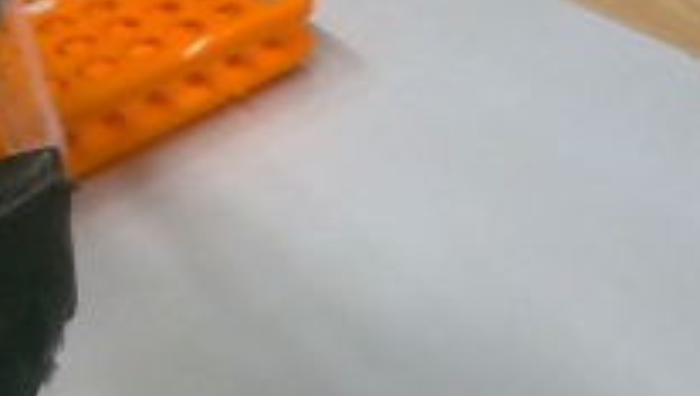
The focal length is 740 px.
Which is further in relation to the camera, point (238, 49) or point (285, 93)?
point (285, 93)

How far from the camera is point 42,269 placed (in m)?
0.076

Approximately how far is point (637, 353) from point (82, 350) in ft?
0.659

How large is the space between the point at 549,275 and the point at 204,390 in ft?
0.448

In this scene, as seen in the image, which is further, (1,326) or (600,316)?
(600,316)

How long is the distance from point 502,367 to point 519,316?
0.023 meters

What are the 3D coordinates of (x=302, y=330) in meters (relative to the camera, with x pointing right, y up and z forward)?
(-0.017, -0.048, 0.278)

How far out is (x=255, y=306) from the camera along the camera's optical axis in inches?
11.29

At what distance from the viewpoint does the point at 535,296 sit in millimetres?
285

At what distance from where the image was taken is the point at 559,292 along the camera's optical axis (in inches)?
11.23

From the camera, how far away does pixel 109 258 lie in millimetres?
305

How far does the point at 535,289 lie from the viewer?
0.940 ft

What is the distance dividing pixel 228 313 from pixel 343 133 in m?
0.109

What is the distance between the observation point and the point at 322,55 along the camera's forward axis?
15.53 inches

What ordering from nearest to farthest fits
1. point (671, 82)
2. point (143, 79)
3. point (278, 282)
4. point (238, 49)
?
1. point (278, 282)
2. point (143, 79)
3. point (238, 49)
4. point (671, 82)

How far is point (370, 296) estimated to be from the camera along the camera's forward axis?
0.288 m

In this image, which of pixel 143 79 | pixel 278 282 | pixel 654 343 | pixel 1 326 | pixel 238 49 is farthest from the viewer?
pixel 238 49

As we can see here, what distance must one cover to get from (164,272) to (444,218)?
0.117 metres

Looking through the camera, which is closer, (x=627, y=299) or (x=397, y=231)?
(x=627, y=299)

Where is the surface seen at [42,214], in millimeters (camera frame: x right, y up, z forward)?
(-31, -2, 75)

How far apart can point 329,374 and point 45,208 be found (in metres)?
0.201

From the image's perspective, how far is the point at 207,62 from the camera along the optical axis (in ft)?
1.096

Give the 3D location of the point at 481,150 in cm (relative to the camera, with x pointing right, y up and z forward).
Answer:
(6.1, 2.2, 33.9)
